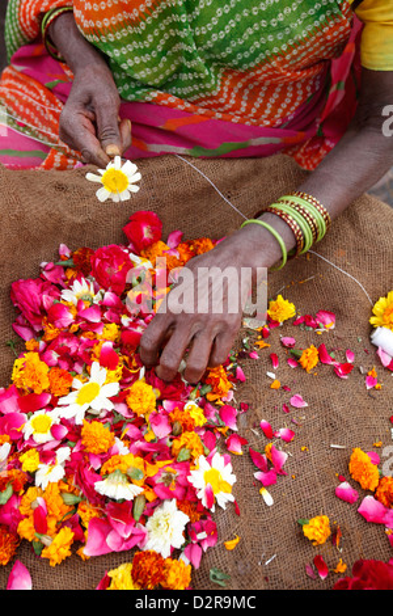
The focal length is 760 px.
Guess how far the stack of bangles at x=298, y=222 is from the lens. Answer in a sentence. The camera is 75.9 centimetres from the stack of bangles at x=298, y=222.
Guess how far the white chrysanthemum at x=88, y=396 is from the lens. Answer in a sentence. The camera is 70.6 centimetres from the white chrysanthemum at x=88, y=396.
Guess how far the green glass bangle at x=299, y=222 is from the lens. Answer in a sentence. The camera is 75.9 centimetres from the green glass bangle at x=299, y=222.
Width of the stack of bangles at x=298, y=222 please. Tell me briefly. 5.8 centimetres, roughly.
